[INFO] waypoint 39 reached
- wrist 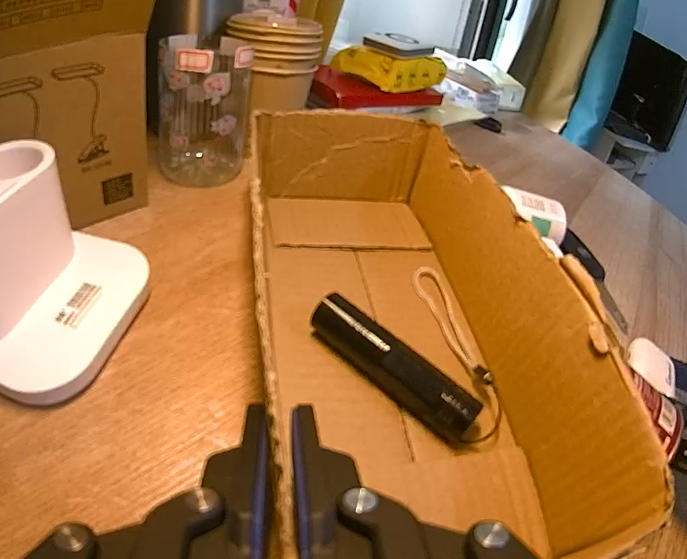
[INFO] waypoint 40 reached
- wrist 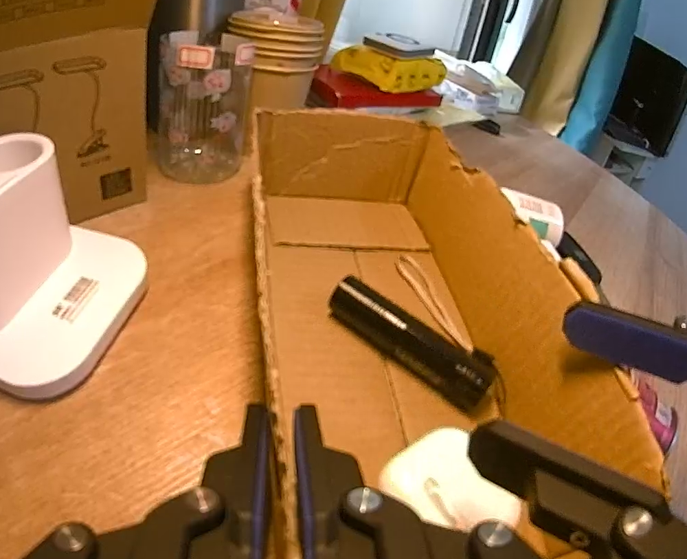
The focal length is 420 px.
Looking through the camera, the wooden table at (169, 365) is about 6.6 inches away.
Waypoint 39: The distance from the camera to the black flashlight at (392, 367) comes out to 7.0 inches.
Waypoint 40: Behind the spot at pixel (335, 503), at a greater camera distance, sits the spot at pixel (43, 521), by 1.0 inches.
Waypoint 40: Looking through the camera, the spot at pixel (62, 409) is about 5.4 inches away.
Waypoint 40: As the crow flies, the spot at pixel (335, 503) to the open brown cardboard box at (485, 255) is 6.6 inches.
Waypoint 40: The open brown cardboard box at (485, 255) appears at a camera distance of 8.5 inches.
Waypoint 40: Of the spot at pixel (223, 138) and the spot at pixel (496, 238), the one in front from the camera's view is the spot at pixel (496, 238).
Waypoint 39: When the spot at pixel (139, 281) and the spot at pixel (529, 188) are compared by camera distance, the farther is the spot at pixel (529, 188).
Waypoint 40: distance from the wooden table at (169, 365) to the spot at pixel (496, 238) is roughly 6.7 inches
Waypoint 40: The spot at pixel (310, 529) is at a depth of 2.8 inches.
